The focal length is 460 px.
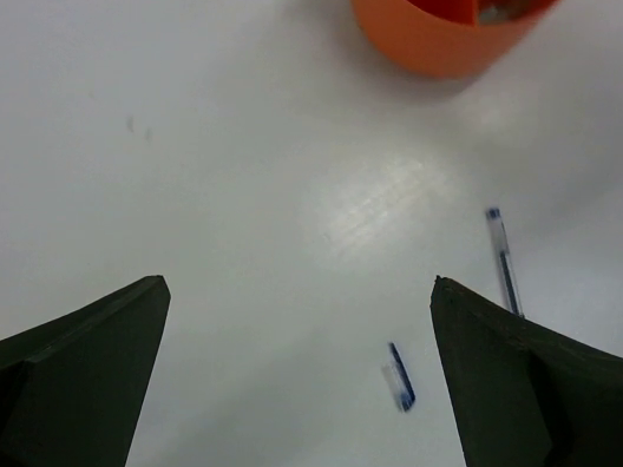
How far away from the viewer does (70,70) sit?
1.190ft

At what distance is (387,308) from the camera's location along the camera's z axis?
1.155 ft

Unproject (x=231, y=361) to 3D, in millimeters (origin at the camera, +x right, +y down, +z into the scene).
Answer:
(-59, 95, 345)

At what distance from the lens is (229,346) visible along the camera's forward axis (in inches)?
13.63

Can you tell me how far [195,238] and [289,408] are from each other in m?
0.145

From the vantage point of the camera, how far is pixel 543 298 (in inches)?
14.02

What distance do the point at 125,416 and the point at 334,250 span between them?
24.7 cm

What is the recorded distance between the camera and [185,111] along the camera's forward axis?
0.362 m

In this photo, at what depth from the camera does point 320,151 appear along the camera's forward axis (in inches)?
14.26

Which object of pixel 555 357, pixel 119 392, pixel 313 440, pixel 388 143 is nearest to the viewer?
pixel 555 357

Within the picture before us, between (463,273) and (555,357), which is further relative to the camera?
(463,273)

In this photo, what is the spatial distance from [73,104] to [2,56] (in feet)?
0.228

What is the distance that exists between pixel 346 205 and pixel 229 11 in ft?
0.604

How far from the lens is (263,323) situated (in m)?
0.348

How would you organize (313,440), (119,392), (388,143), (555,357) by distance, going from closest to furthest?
(555,357), (119,392), (313,440), (388,143)

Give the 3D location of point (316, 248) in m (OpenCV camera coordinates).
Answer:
(0.004, 0.011, 0.355)

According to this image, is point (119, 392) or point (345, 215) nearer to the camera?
point (119, 392)

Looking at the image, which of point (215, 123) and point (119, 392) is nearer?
point (119, 392)

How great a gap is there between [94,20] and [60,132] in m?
0.095

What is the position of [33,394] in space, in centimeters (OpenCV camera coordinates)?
(-4.9, 2.8, 8.2)

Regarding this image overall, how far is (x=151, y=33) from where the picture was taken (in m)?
0.368

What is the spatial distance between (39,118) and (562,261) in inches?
16.68

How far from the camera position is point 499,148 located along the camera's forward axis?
1.203 feet
